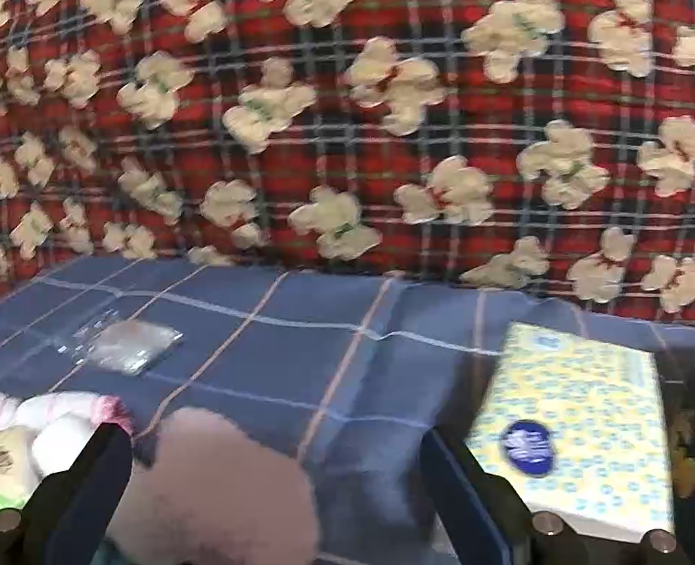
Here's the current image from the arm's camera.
Between the point at (523, 329) and the point at (30, 314), the nearer to the camera turns out to be the point at (523, 329).
The camera sees the point at (469, 179) at a depth of 34.1 cm.
The actual distance between the point at (523, 329) and the point at (30, 314) is close to 40.0 cm.
The point at (292, 492) has a depth from the camera of 15.7 cm.
From the point at (292, 492) to the point at (469, 179) it is 27.2 cm.
A string stretched from the point at (193, 379) to the point at (426, 214) would measure 22.3 cm.
